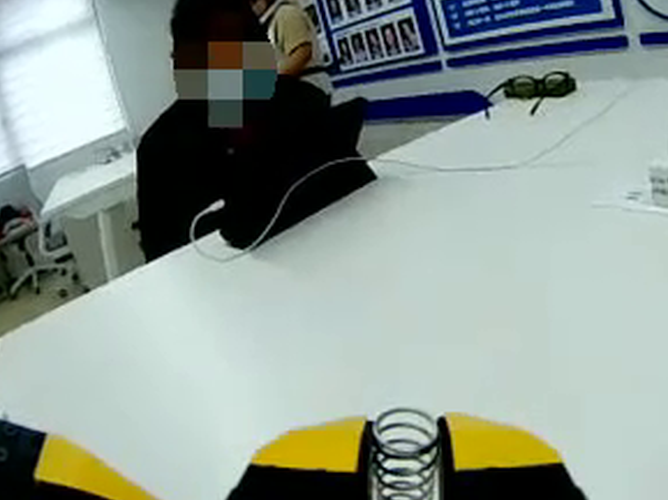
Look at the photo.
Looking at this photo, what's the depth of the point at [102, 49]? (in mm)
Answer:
About 3870mm from the camera.
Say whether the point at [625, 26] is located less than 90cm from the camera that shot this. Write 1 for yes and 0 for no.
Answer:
0
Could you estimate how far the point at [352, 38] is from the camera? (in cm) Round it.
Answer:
About 339cm from the camera.
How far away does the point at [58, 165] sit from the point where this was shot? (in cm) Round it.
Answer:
Roughly 387cm from the viewpoint.
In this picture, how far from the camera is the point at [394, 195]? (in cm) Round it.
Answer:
Maybe 60cm.
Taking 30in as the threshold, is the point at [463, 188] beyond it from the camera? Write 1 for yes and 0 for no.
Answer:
0
